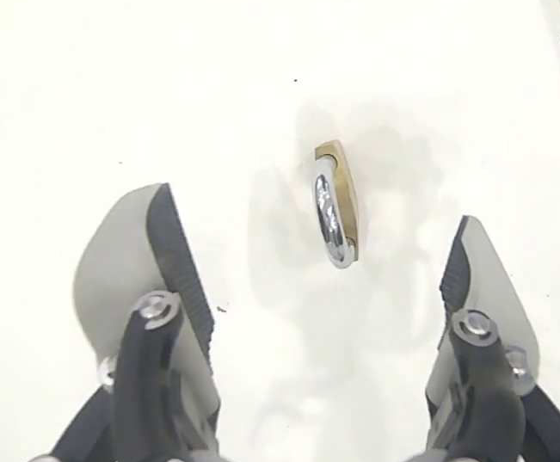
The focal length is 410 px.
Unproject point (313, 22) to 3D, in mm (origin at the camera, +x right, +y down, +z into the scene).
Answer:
(14, -86, 166)

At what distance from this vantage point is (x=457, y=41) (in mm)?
156

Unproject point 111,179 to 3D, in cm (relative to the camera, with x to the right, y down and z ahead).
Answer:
(-8.0, -2.5, 20.4)

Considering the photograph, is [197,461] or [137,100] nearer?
[197,461]

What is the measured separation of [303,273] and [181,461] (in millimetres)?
134

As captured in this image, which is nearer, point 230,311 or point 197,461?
point 197,461

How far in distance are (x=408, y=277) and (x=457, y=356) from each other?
4.15 inches

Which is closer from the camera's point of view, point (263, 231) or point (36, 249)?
point (263, 231)

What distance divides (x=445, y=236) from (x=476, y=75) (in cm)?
6.9

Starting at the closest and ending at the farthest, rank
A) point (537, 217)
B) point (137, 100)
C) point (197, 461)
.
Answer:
point (197, 461)
point (537, 217)
point (137, 100)

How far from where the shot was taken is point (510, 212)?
168 millimetres

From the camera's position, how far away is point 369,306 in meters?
0.194

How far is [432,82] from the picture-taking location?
0.162 meters

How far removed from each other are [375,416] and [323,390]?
0.100ft

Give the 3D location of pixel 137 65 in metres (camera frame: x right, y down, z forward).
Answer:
(-0.063, -0.073, 0.187)

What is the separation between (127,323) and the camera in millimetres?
88

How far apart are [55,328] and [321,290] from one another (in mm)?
149

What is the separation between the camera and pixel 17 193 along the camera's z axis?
21.7 cm

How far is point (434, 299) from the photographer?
0.186 meters

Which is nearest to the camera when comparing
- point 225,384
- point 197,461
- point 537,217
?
point 197,461

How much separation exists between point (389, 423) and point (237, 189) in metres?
0.142

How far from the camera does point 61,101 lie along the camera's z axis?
0.199m

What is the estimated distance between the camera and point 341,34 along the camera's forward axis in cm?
16.5
